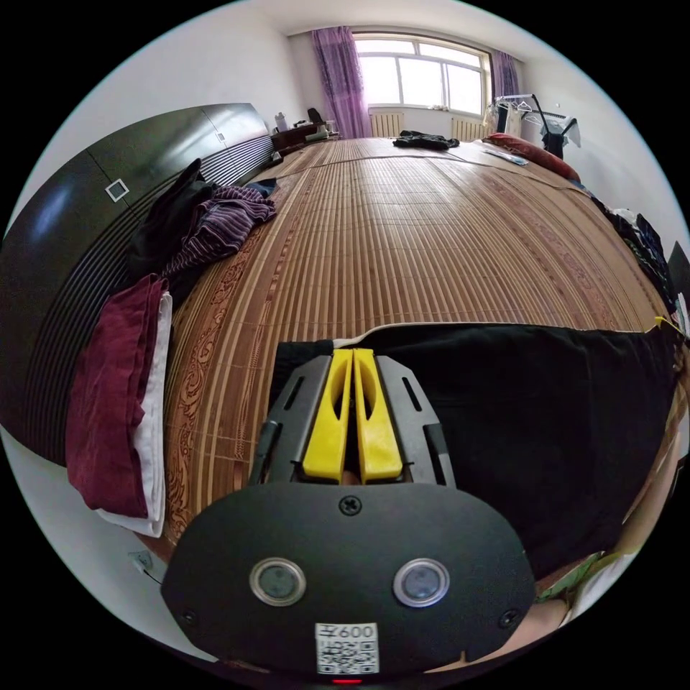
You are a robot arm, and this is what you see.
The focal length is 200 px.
[INFO] the spot at pixel (x=509, y=277) z distance from camera (m): 0.355
[INFO] distance between the spot at pixel (x=182, y=244) and the spot at pixel (x=509, y=277) (m): 0.987
[INFO] the spot at pixel (x=243, y=326) camera depth (m): 0.373
